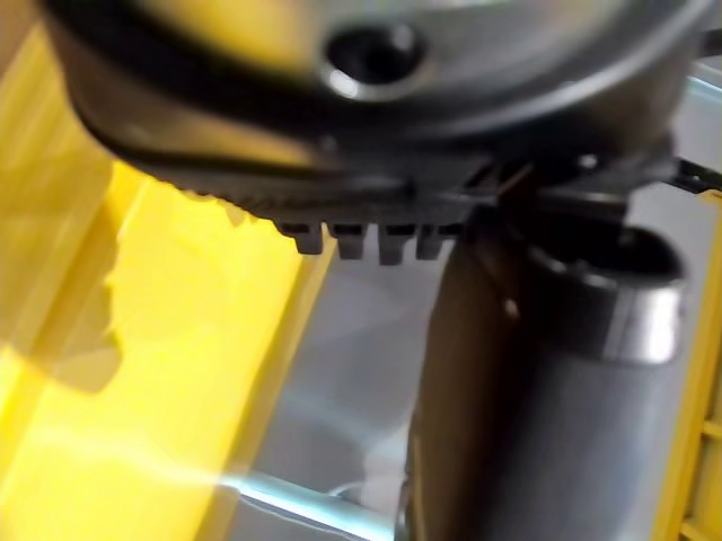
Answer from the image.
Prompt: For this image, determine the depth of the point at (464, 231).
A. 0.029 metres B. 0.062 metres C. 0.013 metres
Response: B.

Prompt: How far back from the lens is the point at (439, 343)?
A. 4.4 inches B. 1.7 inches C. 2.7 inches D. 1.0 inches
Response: C.

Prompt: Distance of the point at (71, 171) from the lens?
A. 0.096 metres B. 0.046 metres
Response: A.

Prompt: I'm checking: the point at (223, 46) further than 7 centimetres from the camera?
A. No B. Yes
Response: A.

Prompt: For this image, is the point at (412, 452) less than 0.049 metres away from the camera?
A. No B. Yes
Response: A.

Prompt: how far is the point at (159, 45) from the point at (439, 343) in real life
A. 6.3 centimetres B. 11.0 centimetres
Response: A.

